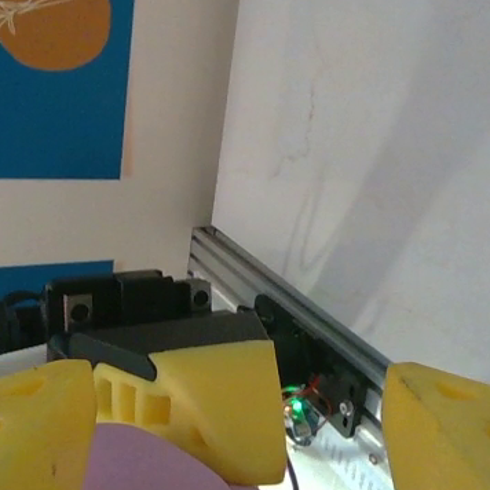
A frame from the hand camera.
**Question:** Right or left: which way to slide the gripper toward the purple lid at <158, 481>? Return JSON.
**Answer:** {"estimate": "left"}

